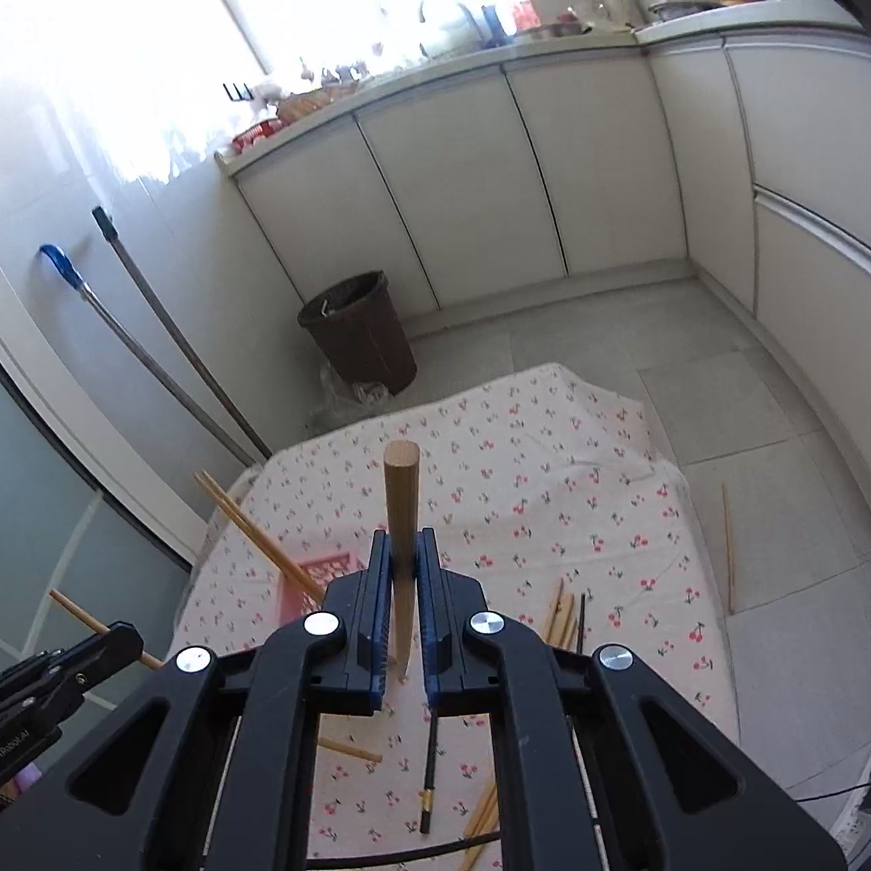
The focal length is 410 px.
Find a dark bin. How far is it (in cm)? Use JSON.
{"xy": [350, 319], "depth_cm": 96.3}
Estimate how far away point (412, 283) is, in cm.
116.9
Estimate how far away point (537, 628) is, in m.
0.318
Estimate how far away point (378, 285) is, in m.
0.983
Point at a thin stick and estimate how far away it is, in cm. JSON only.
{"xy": [271, 549], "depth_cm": 33.2}
